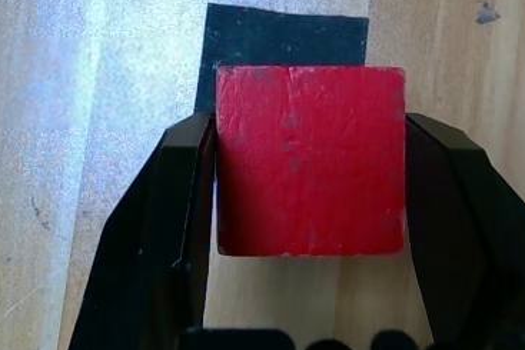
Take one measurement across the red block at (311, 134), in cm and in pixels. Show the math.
True size: about 4.1 cm
Opposite edges: (311, 66), (311, 256)
Apparent size = 256 - 66 = 190 px
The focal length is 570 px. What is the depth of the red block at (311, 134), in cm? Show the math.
Distance = focal length * true size / apparent size = 570 * 4.1 / 190 = 12.3 cm
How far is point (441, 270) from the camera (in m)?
0.103
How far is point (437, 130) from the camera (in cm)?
12.2
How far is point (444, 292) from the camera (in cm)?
10.1
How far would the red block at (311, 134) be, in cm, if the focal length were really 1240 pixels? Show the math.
Distance = focal length * true size / apparent size = 1240 * 4.1 / 190 = 26.8 cm
